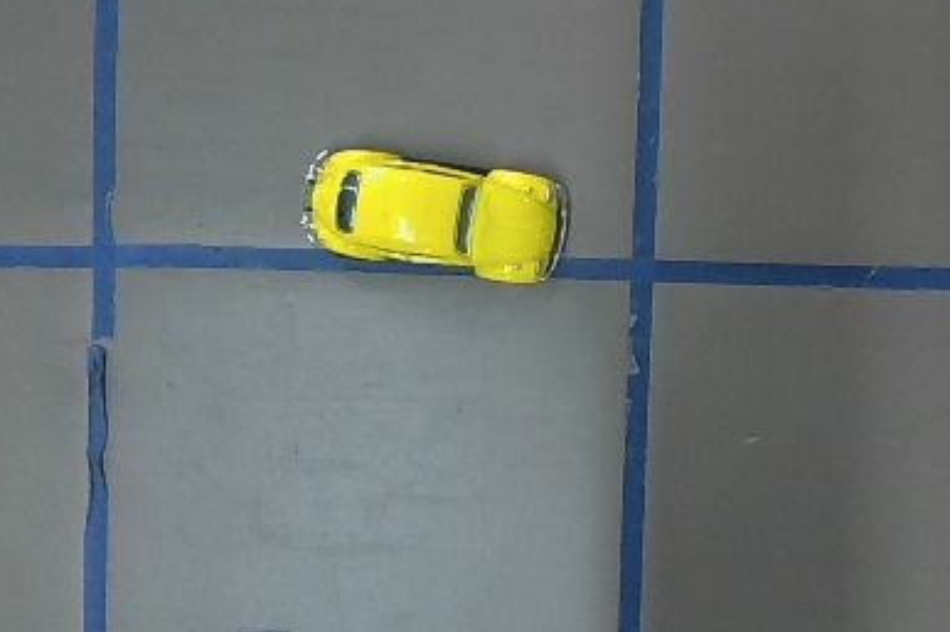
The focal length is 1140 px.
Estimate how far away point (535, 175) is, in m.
0.508
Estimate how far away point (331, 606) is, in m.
0.514
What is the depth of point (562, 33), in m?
0.506
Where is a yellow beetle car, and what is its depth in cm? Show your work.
Location: (380, 205)
Edge pixels: (305, 197), (564, 233)
Apparent size = √((564 - 305)² + (233 - 197)²) = 261 px
True size ≈ 11.2 cm
Depth = focal length × true size / apparent size = 1140 × 11.2 / 261 = 48.9 cm
